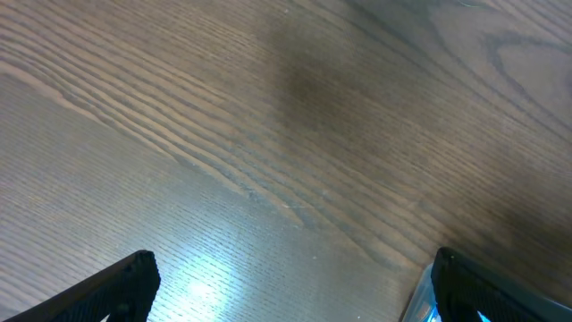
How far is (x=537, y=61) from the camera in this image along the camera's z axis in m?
0.298

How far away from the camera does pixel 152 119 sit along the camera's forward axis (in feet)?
0.932

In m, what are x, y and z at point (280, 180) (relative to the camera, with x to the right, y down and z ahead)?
(-0.008, 0.018, 0.285)

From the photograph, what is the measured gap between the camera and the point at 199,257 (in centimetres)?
28.0

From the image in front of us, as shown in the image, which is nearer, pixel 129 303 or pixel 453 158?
pixel 129 303

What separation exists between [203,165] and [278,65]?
0.123m

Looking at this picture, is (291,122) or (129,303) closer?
(129,303)

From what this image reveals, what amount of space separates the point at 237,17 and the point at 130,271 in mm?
273

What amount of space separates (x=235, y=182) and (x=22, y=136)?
0.694 ft

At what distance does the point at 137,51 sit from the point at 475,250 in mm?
392

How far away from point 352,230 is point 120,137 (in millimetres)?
245

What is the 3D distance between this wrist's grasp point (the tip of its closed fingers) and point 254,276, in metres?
0.203

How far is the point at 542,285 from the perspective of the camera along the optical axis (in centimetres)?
28.9

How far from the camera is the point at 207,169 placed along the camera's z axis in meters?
0.284

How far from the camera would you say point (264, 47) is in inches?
11.46

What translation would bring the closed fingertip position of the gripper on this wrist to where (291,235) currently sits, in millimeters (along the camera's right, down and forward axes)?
(5, 39, 188)

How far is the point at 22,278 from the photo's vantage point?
27.3cm

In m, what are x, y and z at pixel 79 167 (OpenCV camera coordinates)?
(-0.203, 0.006, 0.280)

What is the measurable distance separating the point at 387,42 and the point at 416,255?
0.216 metres

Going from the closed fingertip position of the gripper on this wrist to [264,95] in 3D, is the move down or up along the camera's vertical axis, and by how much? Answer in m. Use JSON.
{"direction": "up", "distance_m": 0.100}

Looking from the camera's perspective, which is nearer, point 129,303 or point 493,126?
point 129,303

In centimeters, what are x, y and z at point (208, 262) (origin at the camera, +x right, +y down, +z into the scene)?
(-7.7, 9.8, 28.0)

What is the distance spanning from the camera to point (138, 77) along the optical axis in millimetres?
285

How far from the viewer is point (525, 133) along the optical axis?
0.967 feet

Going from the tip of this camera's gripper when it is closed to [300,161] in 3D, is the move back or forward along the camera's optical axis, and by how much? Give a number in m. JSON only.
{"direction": "forward", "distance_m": 0.192}
